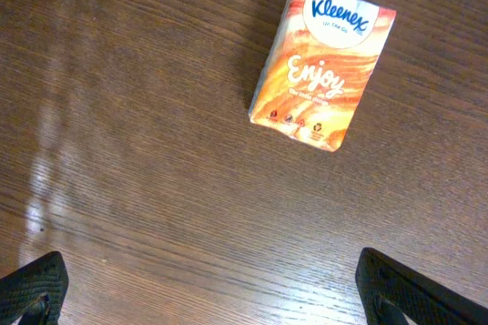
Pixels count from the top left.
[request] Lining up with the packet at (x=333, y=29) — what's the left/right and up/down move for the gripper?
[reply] right 59 millimetres; up 67 millimetres
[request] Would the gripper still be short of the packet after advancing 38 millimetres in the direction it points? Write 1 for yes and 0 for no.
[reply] 1
